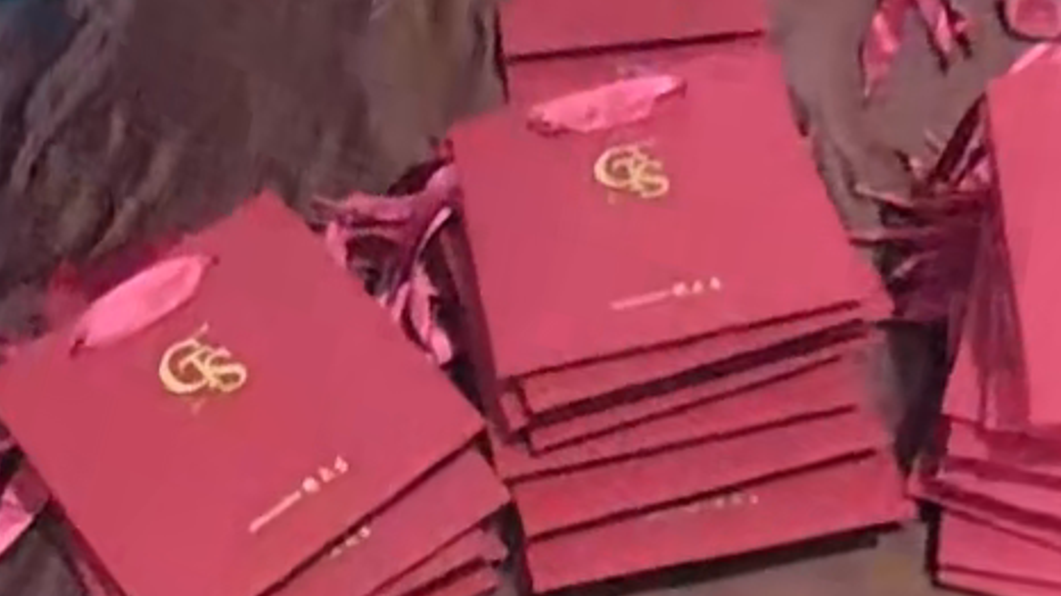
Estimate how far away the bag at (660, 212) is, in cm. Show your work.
Edges: (466, 319), (835, 214)
Actual size ≈ 15.6 cm
Size in pixels = √((835 − 466)² + (319 − 214)²) = 384 px
Focal length ≈ 1310 px
Distance = focal length × actual size ÷ size in pixels = 1310 × 15.6 ÷ 384 = 53.2 cm
